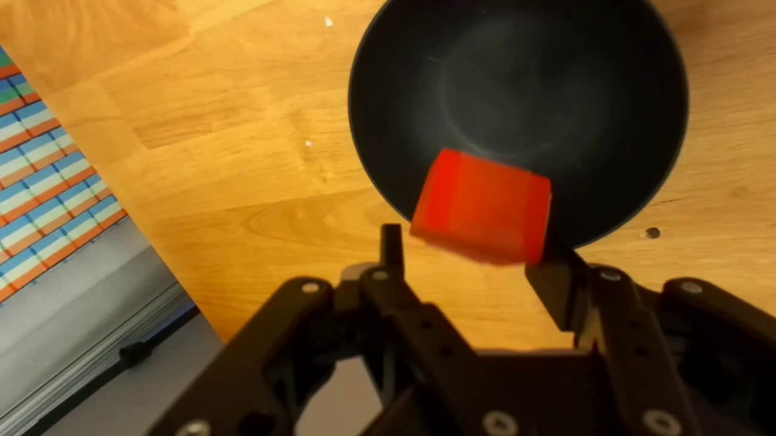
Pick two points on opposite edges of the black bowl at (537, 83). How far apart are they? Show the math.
Actual size ≈ 16.6 cm
Edge pixels: (350, 123), (685, 123)
Size in pixels = 685 − 350 = 335 px
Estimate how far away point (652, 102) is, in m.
0.220
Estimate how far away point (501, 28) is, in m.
0.260
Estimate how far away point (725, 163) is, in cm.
26.6
